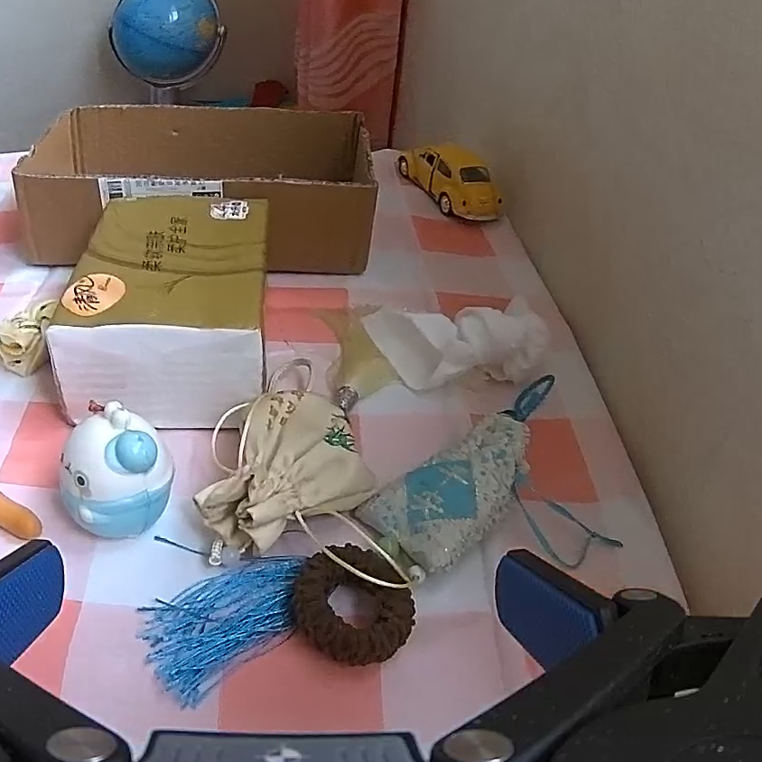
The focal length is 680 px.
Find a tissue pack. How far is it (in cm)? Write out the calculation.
Position in the image: (157, 324)
Opposite edges: (56, 309), (262, 314)
Size in pixels = √((262 − 56)² + (314 − 309)²) = 206 px
Real size ≈ 9.2 cm
Depth = focal length × real size ÷ size in pixels = 680 × 9.2 ÷ 206 = 30.4 cm
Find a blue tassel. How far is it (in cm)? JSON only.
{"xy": [222, 621], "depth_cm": 23.7}
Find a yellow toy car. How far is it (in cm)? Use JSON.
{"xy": [452, 173], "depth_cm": 49.1}
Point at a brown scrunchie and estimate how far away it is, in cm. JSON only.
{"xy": [338, 637], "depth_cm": 21.8}
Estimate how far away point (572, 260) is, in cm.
39.5
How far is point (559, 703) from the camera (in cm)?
6.2
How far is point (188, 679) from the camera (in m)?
0.219
